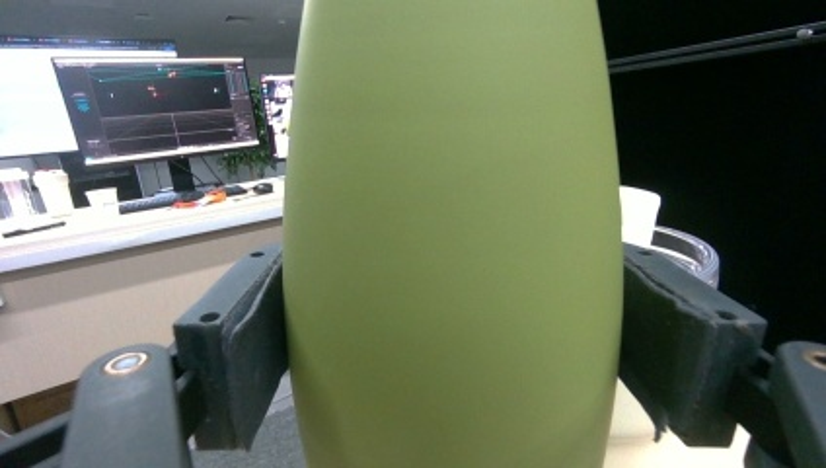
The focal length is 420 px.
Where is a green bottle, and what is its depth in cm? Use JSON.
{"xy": [454, 246], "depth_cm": 6.1}
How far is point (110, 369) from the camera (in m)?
0.062
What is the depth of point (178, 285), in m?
1.295
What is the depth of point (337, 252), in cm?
6.6
